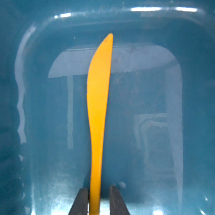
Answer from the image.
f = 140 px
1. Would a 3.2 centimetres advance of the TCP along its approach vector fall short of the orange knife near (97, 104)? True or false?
False.
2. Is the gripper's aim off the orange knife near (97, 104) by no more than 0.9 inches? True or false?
False.
